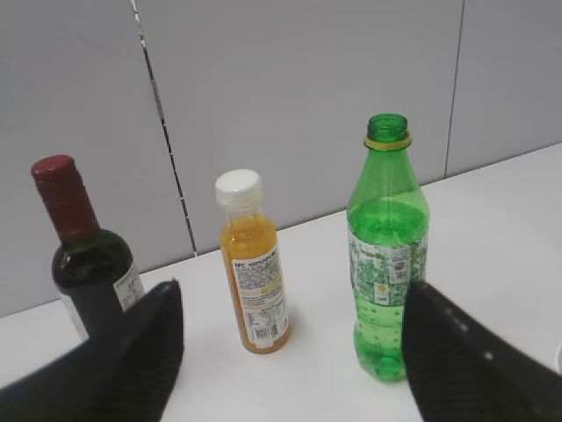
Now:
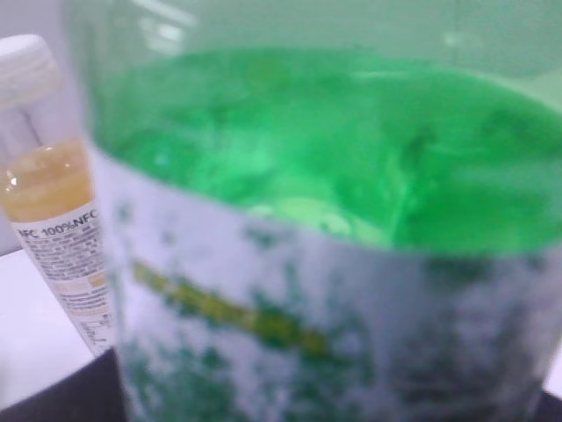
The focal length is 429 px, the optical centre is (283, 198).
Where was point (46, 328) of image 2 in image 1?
[201, 315]
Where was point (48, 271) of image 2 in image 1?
[242, 284]
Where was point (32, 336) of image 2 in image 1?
[194, 319]
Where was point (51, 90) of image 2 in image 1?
[260, 199]
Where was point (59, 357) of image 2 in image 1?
[215, 331]
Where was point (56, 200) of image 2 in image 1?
[257, 250]
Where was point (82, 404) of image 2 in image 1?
on the gripper
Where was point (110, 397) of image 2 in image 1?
on the gripper
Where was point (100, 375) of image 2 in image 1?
on the gripper
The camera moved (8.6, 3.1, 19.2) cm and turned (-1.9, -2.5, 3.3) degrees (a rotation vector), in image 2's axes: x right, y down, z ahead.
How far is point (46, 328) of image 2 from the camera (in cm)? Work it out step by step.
In image 1: (201, 315)
Lens distortion: small
Without the rotation = (201, 315) rotated by (1.9, 2.5, -3.3) degrees = (227, 303)
Parallax in x = 227 - 46 = 181 px
Pixels from centre = 227 - 283 = -56 px
Depth = (focal length * move right - pixels from centre * move ahead) / parallax = (429 * 8.6 - (-56) * 19.2) / 181 = (3689.4 - (-1075.2)) / 181 = 4764.6 / 181 = 26.3 cm
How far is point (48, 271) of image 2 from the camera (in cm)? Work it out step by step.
In image 1: (242, 284)
Lens distortion: small
Without the rotation = (242, 284) rotated by (1.9, 2.5, -3.3) degrees = (266, 271)
Parallax in x = 266 - 48 = 218 px
Pixels from centre = 266 - 283 = -17 px
Depth = (focal length * move right - pixels from centre * move ahead) / parallax = (429 * 8.6 - (-17) * 19.2) / 218 = (3689.4 - (-326.4)) / 218 = 4015.8 / 218 = 18.4 cm
